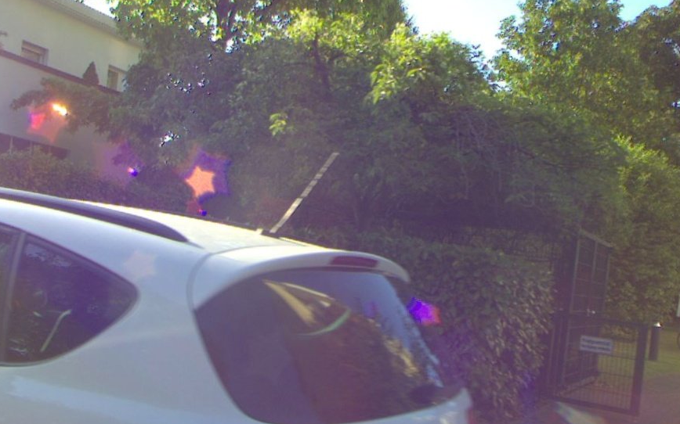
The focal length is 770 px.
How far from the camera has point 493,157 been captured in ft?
26.7

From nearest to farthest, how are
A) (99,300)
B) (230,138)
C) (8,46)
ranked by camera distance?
1. (99,300)
2. (230,138)
3. (8,46)

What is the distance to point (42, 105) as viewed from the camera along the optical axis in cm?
1580

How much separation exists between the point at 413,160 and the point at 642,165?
1789 cm

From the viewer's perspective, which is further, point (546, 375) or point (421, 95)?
point (546, 375)

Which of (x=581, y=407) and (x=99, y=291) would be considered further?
(x=581, y=407)

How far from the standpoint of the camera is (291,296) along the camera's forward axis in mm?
1968

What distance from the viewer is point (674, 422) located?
30.1ft

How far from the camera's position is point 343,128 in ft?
27.5

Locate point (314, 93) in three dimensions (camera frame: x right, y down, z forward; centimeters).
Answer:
(-30, -127, 873)

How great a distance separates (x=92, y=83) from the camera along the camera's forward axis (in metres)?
19.0

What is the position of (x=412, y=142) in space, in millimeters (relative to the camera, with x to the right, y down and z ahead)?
(638, -596, 7127)

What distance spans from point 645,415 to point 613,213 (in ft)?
8.83

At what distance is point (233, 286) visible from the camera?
1881 millimetres

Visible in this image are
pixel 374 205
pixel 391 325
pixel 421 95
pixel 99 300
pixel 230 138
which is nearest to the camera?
pixel 99 300

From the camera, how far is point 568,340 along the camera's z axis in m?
9.67

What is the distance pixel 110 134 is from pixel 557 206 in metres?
9.97

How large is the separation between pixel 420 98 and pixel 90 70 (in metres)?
14.1

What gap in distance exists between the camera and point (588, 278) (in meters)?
10.7

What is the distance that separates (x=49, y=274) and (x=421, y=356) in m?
1.10

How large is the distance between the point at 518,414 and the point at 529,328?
2.86 feet

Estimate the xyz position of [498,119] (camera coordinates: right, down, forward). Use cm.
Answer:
(159, -90, 812)

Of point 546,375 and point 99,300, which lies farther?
point 546,375
